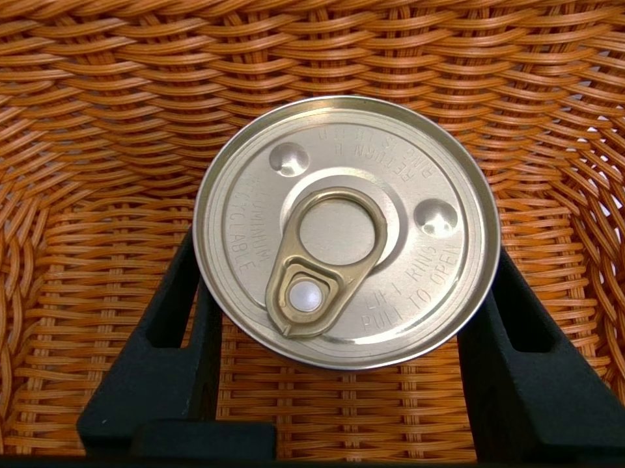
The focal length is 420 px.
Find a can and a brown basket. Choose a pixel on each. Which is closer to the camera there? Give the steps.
Can: at (348, 226), depth ≈ 9.4 cm
Brown basket: at (62, 106), depth ≈ 15.6 cm
Depths: 9.4 < 15.6
Closer to the camera: can
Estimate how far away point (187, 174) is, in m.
0.18
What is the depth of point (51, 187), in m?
0.18
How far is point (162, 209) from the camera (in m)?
0.19
